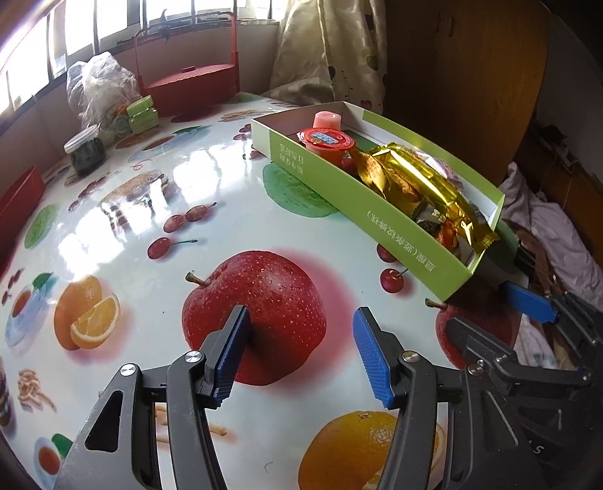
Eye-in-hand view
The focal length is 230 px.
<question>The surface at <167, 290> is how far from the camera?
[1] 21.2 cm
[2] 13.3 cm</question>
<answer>2</answer>
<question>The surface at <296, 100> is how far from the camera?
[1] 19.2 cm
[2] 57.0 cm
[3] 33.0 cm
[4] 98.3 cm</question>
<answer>2</answer>
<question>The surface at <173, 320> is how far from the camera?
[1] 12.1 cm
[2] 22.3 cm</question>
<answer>1</answer>
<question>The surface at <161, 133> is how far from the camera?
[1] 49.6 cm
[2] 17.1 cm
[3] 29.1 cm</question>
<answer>3</answer>
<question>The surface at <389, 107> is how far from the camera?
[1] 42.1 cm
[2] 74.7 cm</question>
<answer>2</answer>
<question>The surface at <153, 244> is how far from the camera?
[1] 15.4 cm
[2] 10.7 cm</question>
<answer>1</answer>
